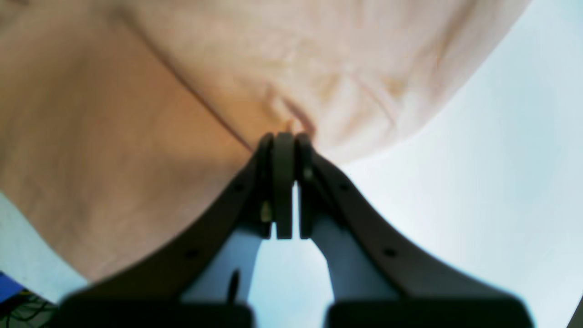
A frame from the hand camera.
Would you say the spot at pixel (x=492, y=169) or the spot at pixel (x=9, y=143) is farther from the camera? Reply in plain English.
The spot at pixel (x=492, y=169) is the farther one.
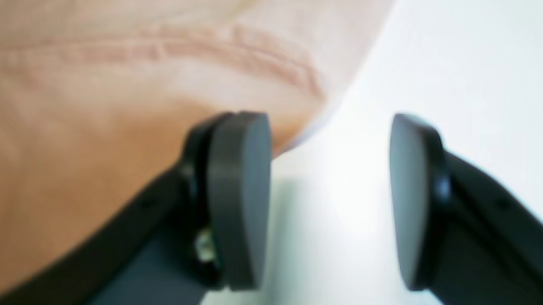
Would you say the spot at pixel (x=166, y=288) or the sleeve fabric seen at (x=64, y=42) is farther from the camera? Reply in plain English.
The sleeve fabric seen at (x=64, y=42) is the farther one.
